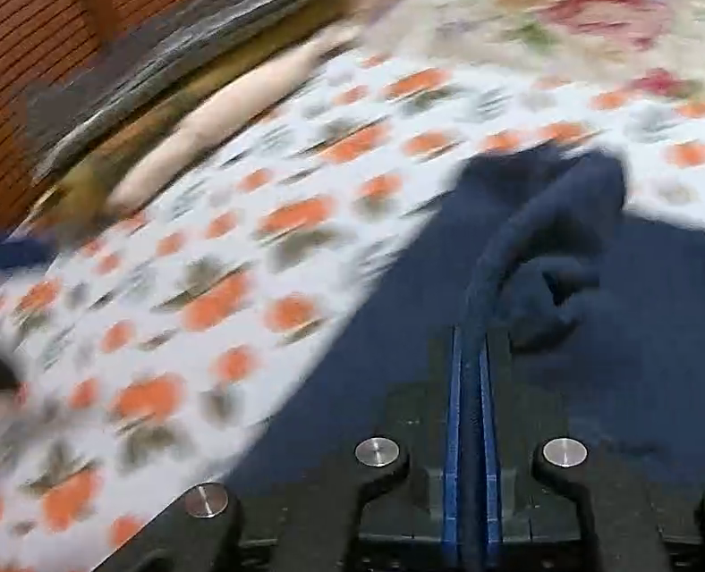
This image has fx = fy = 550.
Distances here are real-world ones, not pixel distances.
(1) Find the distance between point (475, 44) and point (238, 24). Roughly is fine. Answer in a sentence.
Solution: The vector from point (475, 44) to point (238, 24) has a length of 0.62m.
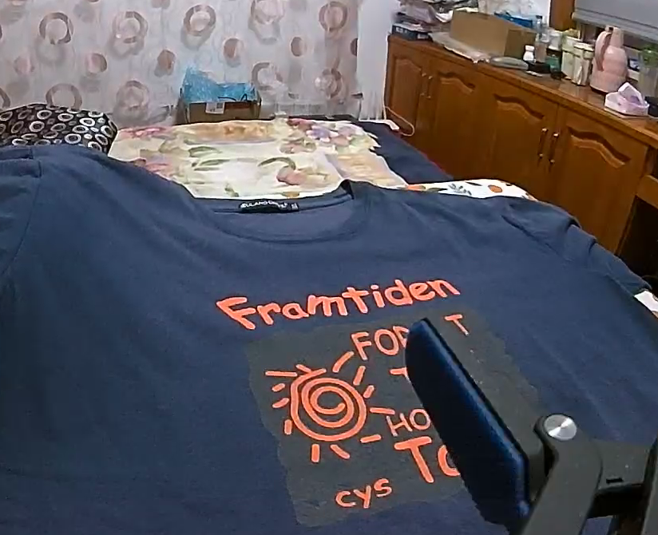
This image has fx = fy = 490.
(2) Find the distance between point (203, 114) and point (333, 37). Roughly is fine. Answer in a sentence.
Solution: The vector from point (203, 114) to point (333, 37) has a length of 0.72m.
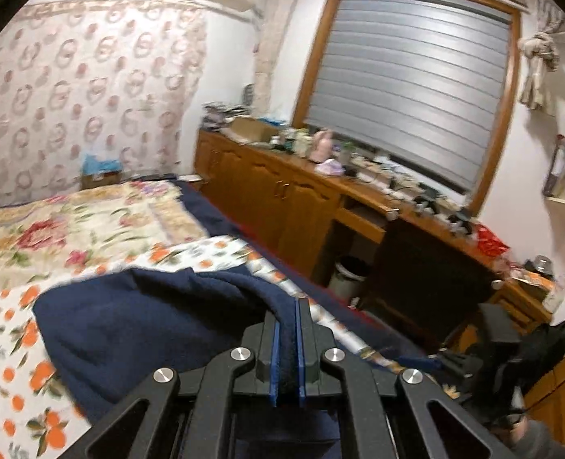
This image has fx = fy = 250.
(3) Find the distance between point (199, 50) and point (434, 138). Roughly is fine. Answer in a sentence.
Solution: The vector from point (199, 50) to point (434, 138) has a length of 1.83m.
